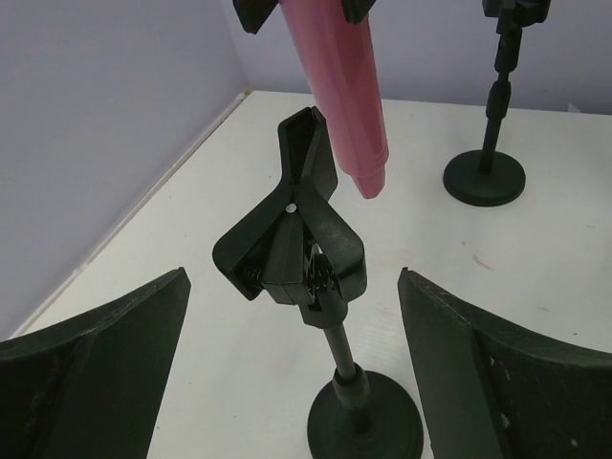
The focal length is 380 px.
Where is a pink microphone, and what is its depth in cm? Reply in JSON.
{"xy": [335, 47], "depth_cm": 15.6}
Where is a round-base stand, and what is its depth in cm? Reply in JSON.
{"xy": [493, 188], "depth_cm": 51.3}
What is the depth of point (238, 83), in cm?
86.9
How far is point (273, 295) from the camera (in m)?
0.13
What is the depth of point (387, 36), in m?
0.69
